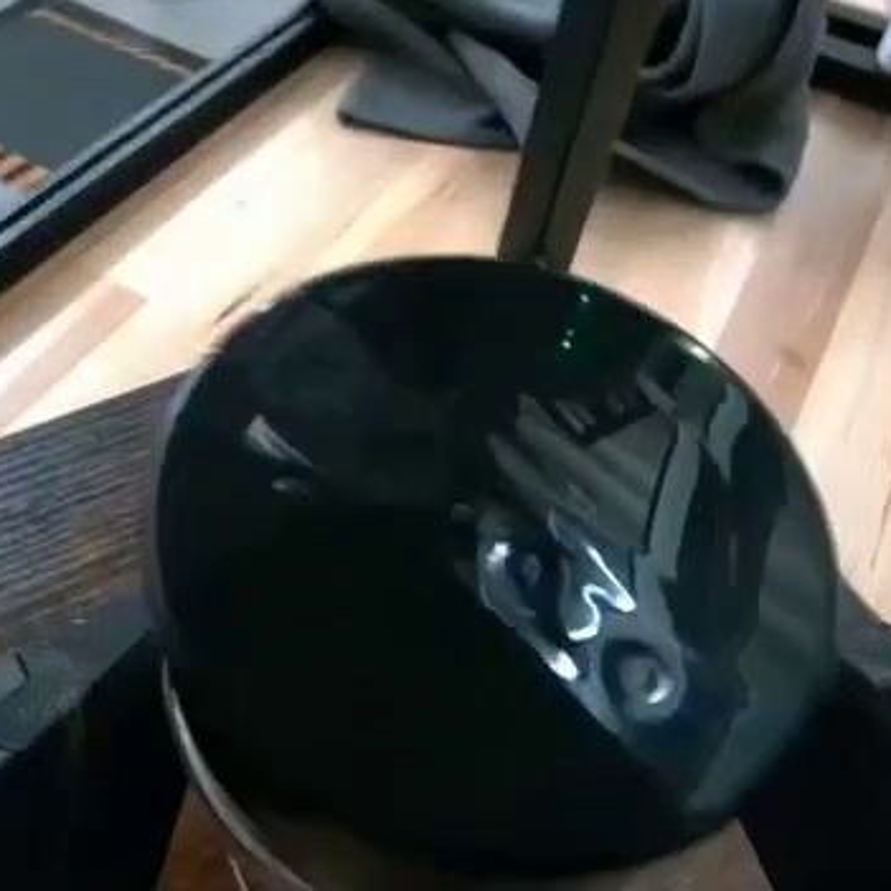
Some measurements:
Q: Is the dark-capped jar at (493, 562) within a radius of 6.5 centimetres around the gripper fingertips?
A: Yes.
